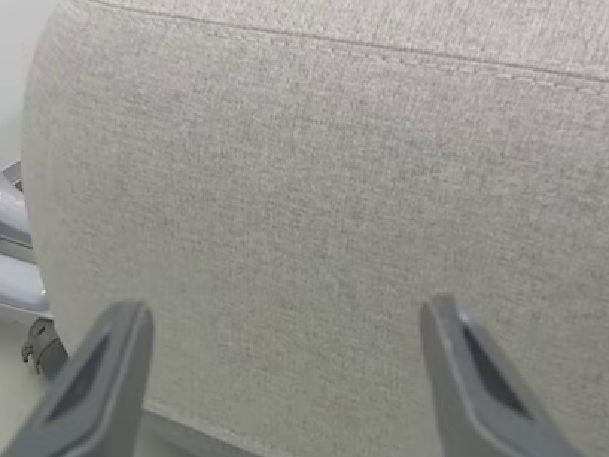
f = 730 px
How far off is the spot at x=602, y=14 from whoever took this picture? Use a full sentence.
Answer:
Seen from the camera, the spot at x=602, y=14 lies at a depth of 247 mm.
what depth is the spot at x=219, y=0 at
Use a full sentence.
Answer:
From where the picture was taken, the spot at x=219, y=0 is about 300 mm away.
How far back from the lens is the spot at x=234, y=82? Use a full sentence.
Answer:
From the viewpoint of this photo, the spot at x=234, y=82 is 286 mm away.
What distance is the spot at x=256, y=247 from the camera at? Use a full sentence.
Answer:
The spot at x=256, y=247 lies at roughly 299 mm from the camera.
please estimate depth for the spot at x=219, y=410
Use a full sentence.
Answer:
The depth at the spot at x=219, y=410 is 367 mm.
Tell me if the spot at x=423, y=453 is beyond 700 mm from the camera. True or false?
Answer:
false
